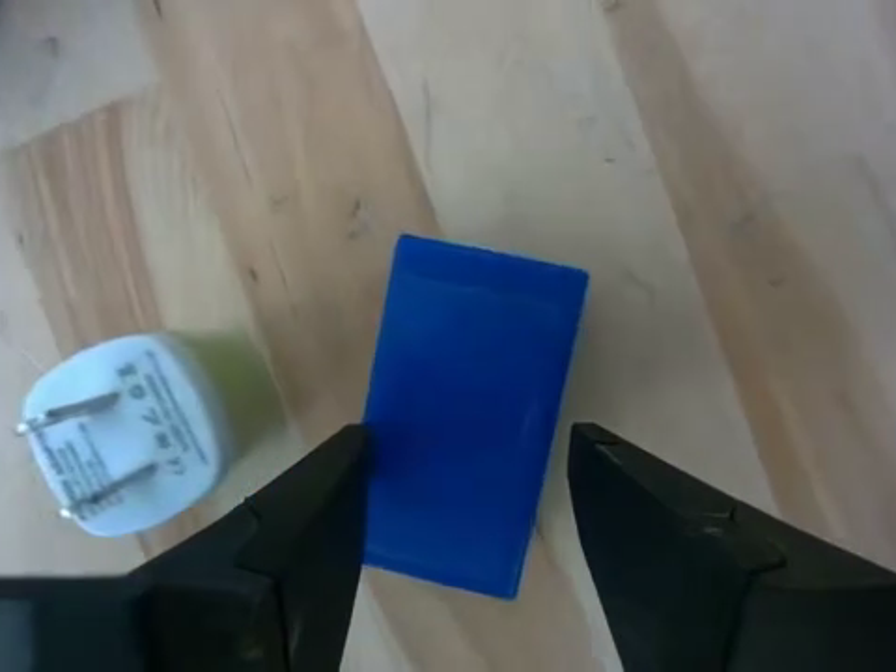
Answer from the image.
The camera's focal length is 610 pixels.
gripper-frame in-plane fingertip move to the white adapter at 124,426: 2 inches to the left, 0 inches up
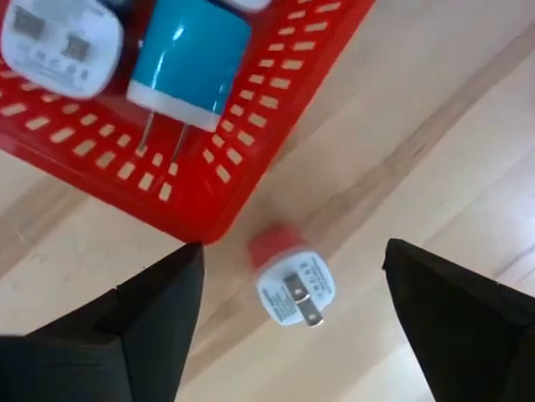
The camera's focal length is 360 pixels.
gripper-frame in-plane fingertip move to the red basket at 75,137: 3 inches to the left, 1 inch up
